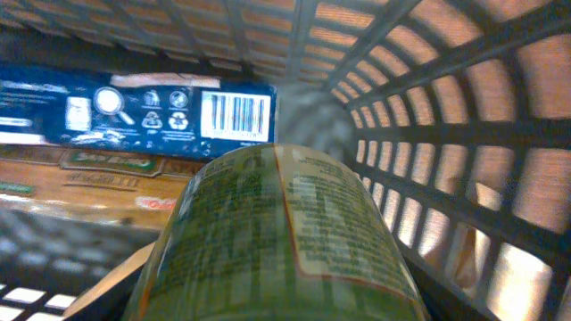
3D dist pixel (x=86, y=259) to pixel (x=128, y=83):
19.6 cm
camera-to-pixel (x=103, y=154) distance:
22.0 cm
pixel (x=130, y=177) ↔ pixel (x=103, y=154) distance:
2.7 cm
camera range to pixel (x=86, y=259):
28.3 cm
camera depth of pixel (x=368, y=263):
6.3 cm
distance from camera to pixel (x=174, y=255):
6.7 cm
